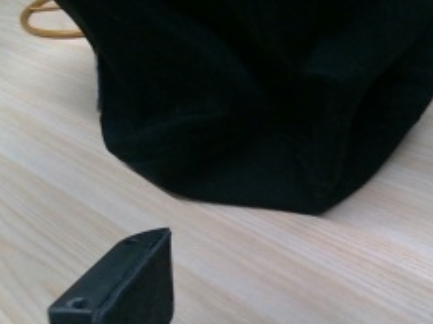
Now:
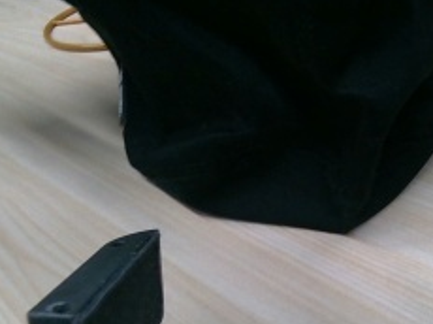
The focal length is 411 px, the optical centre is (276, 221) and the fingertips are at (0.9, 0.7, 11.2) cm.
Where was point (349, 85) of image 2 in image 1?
[315, 65]
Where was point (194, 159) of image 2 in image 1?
[170, 142]
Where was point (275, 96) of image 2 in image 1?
[247, 78]
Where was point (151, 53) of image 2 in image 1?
[124, 36]
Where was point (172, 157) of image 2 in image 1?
[147, 140]
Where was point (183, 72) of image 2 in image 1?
[156, 54]
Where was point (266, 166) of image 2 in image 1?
[240, 149]
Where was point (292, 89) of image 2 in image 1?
[263, 71]
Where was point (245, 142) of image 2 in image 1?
[219, 124]
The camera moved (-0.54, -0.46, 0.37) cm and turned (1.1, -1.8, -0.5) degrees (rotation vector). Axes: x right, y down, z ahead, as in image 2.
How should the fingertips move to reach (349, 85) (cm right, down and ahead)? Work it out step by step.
Match in image 1: (315, 65)
Lens distortion: small
Without the rotation = (315, 65) rotated by (-1.1, 1.8, 0.5) degrees = (329, 74)
Shift in x = 329 - 349 = -20 px
Pixels from centre = 329 - 276 = 53 px
Depth = (focal length * move right - pixels from centre * move ahead) / shift = (411 * (-0.54) - 53 * 0.37) / (-20) = (-221.94 - 19.61) / (-20) = -241.55 / (-20) = 12.1 cm
Right of the camera = (x - centre x) * depth / focal length = (349 - 276) * 12.1 / 411 = 2.1 cm
Down from the camera = (y - centre y) * depth / focal length = (85 - 221) * 12.1 / 411 = -4.0 cm
From the fingertips = (right, down, depth) - fingertips = (2.1, -4.0, 12.1) - (0.9, 0.7, 11.2) = (1.2, -4.7, 0.9) cm
Between the fingers? no
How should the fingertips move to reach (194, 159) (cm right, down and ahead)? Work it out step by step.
Match in image 1: (170, 142)
Lens distortion: small
Without the rotation = (170, 142) rotated by (-1.1, 1.8, 0.5) degrees = (185, 150)
Shift in x = 185 - 194 = -9 px, too small to triangulate
Depth: about 17.4 cm
Right of the camera = (x - centre x) * depth / focal length = (194 - 276) * 17.4 / 411 = -3.5 cm
Down from the camera = (y - centre y) * depth / focal length = (159 - 221) * 17.4 / 411 = -2.6 cm
From the fingertips = (right, down, depth) - fingertips = (-3.5, -2.6, 17.4) - (0.9, 0.7, 11.2) = (-4.4, -3.3, 6.2) cm
Between the fingers? no
